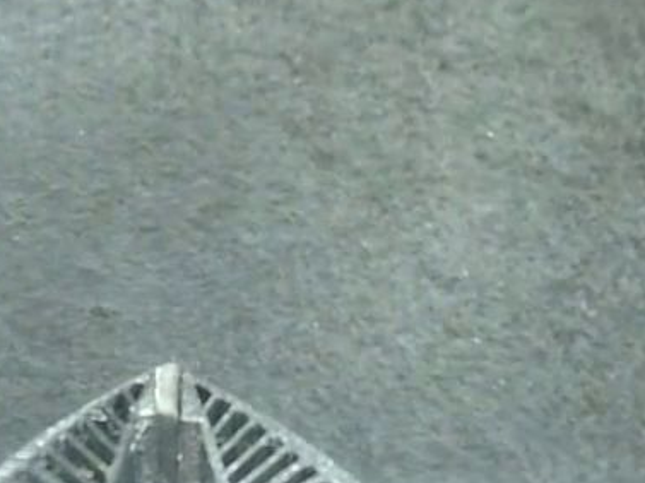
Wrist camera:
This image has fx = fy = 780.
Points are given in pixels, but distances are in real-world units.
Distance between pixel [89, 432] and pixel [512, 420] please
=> 3.2 inches
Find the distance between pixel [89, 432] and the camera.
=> 4.1 inches
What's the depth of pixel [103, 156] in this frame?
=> 6.0 inches
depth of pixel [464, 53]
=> 6.5 inches
